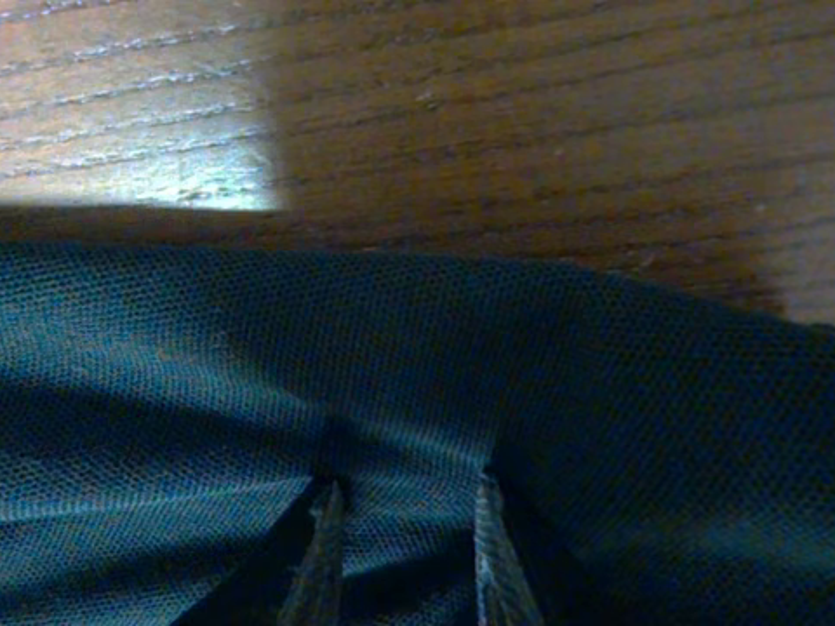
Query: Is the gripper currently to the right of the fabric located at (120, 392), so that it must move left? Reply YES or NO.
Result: YES
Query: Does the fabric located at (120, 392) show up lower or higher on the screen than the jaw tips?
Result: The fabric located at (120, 392) is higher in the photo.
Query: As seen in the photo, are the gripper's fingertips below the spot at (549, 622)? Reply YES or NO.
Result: NO.
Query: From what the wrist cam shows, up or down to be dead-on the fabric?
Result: Judging by the wrist camera, the tool tip reaches alignment with the fabric by moving up.
